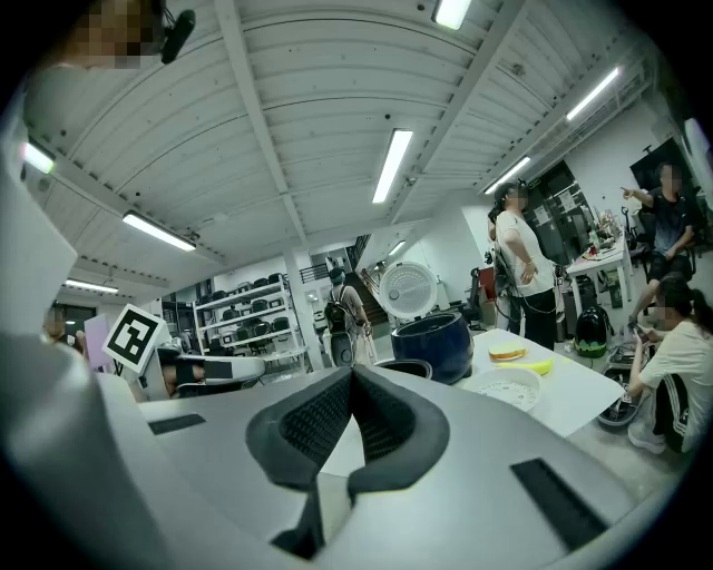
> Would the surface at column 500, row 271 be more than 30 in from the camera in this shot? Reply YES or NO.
YES
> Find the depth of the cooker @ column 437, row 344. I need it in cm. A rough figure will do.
~46 cm
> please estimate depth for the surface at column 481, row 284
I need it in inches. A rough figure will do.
~111 in
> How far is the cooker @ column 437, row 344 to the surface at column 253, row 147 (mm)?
~2220 mm
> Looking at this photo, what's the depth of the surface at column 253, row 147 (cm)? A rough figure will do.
~132 cm
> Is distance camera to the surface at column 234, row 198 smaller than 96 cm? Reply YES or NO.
NO
